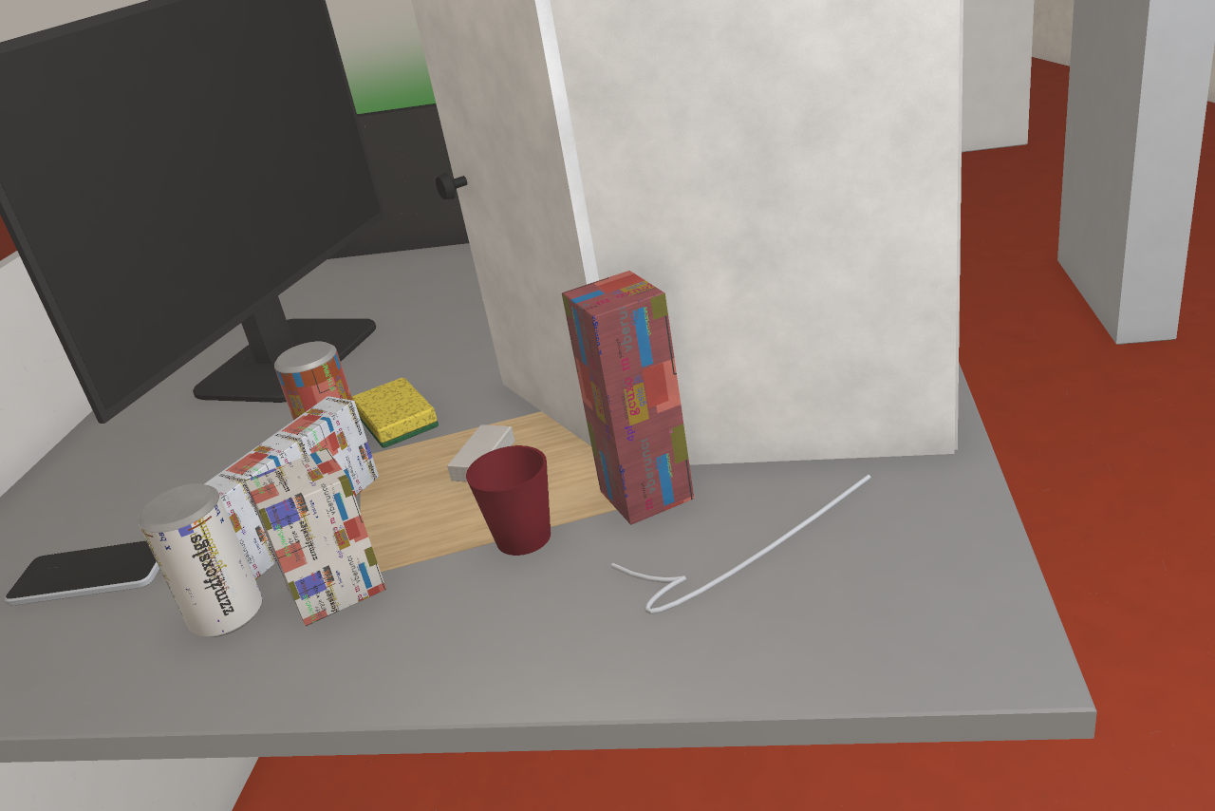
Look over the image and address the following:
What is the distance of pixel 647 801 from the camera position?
57.64 inches

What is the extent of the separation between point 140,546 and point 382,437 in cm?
26.3

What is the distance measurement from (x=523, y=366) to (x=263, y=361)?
429 mm

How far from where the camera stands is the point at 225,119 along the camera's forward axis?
4.063 feet

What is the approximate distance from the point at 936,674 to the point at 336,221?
106.4cm

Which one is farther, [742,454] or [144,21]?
[144,21]

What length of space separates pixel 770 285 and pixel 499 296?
33.7 centimetres

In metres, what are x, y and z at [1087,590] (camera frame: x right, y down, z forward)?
(0.799, 0.307, 1.690)

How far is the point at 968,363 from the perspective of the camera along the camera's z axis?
2390mm

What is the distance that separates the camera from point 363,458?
3.427ft

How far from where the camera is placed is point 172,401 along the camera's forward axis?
1317 millimetres

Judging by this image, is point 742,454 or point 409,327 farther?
point 409,327

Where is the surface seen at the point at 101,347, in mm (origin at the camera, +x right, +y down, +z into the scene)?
(-536, -62, 1076)

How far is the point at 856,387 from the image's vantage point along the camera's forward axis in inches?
36.34

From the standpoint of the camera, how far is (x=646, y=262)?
893 millimetres

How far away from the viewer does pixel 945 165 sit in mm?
809

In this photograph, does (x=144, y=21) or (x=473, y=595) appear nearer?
(x=473, y=595)
